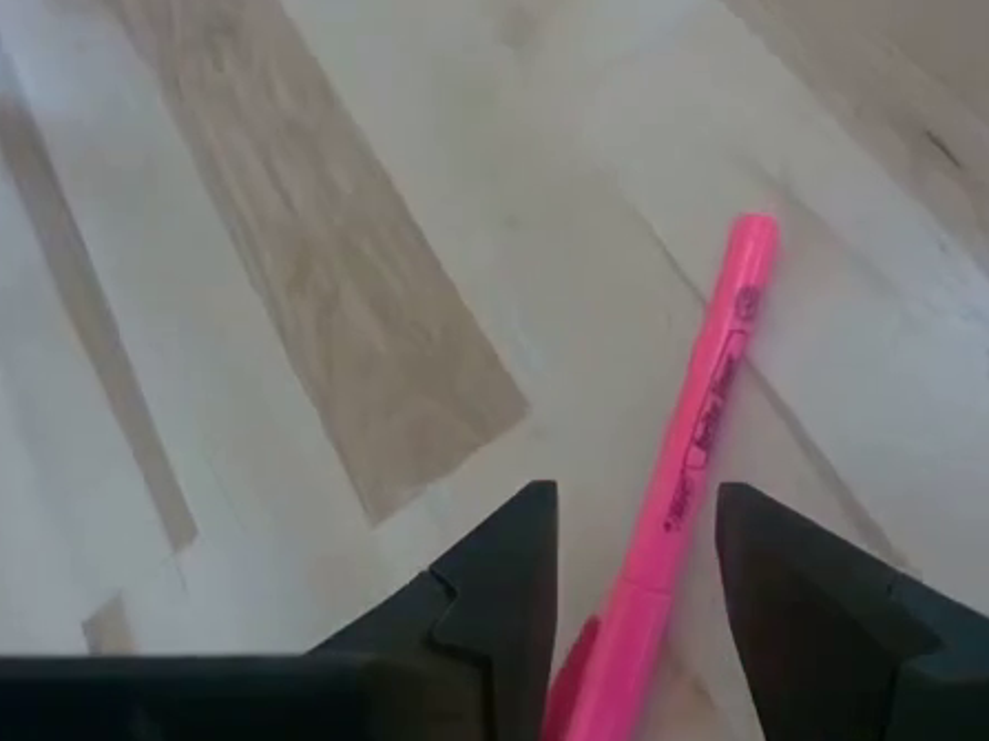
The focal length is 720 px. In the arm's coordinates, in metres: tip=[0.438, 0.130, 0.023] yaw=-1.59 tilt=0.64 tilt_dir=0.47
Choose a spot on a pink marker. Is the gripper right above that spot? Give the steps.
Pink marker: pixel (693, 461)
Going straight down, the gripper lands at: (680, 514)
Offset right in the image ≈ 0.003 m
Offset up in the image ≈ 0.010 m
Image right, in the arm's axes = (cos(yaw), sin(yaw)) = (cos(-1.59), sin(-1.59)) = (-0.019, -1.000)
Image up, in the arm's axes = (-sin(yaw), cos(yaw)) = (1.000, -0.019)
Move = offset right · image right + offset up · image up = 0.003 · (-0.019, -1.000) + 0.010 · (1.000, -0.019) = (0.010, -0.003) m
Goal = tip + move = (0.438, 0.130) + (0.010, -0.003) = (0.448, 0.127) m
Length of the move = √(0.010² + (-0.003)²) = 0.010 m
Lined up (within 0.02 m)? 0.010 < 0.02, so yes
